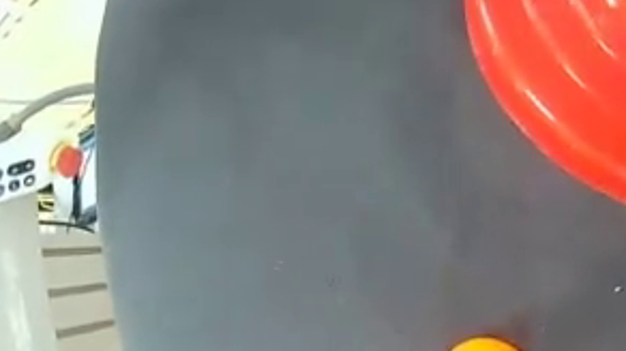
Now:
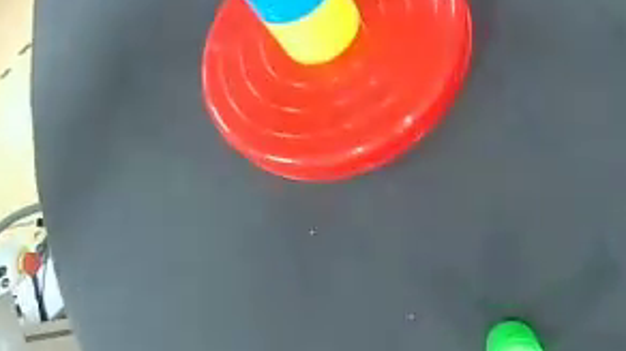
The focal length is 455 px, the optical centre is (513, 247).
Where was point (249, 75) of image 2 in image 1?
out of view
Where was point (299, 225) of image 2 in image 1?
[596, 268]
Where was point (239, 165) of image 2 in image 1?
[501, 131]
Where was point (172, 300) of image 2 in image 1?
[308, 318]
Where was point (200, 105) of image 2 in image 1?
[433, 5]
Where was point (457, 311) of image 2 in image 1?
out of view
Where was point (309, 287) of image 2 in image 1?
out of view
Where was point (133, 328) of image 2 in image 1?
[219, 335]
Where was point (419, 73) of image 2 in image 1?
out of view
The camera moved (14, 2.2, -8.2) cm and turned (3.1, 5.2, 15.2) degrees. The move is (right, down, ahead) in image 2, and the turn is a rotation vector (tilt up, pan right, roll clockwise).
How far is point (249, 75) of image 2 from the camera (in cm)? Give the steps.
Same point in image 1: out of view, so can't triangulate
Depth by eye ≈ 21.7 cm
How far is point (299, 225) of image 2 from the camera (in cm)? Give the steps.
Same point in image 1: (596, 268)
Lens distortion: too large to triangulate
Depth by eye ≈ 24.1 cm
